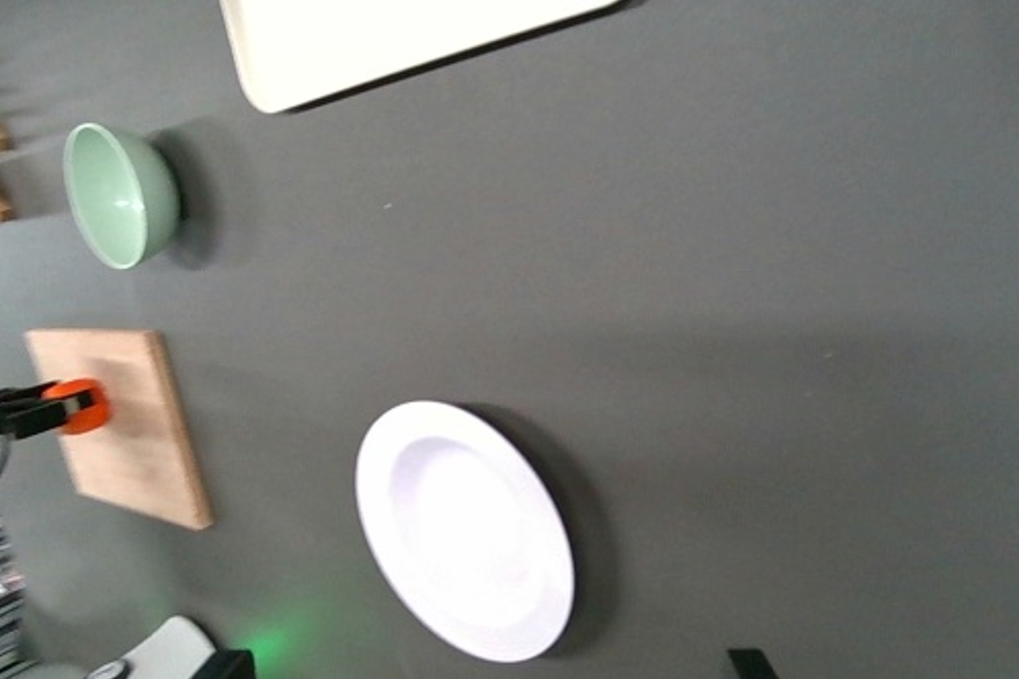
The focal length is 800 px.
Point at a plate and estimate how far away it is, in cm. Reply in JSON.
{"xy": [464, 528], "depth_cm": 65.0}
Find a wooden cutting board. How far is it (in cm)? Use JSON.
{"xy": [136, 464], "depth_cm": 99.4}
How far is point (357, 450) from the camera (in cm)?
72.0
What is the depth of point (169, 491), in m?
0.958
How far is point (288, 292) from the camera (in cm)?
70.9
